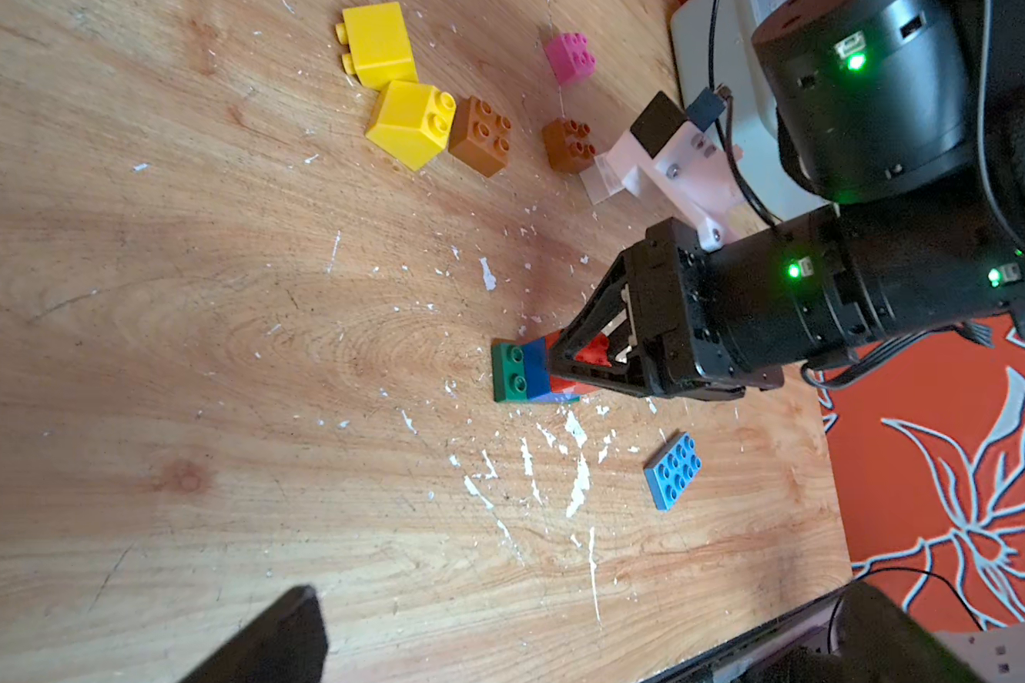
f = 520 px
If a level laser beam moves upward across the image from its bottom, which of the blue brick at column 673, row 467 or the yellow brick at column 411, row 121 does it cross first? the blue brick
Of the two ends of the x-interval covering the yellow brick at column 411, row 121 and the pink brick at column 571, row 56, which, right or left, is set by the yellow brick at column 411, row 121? left
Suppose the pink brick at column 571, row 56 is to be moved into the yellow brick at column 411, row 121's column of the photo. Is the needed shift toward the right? no
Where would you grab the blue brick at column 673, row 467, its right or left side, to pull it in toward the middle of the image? left
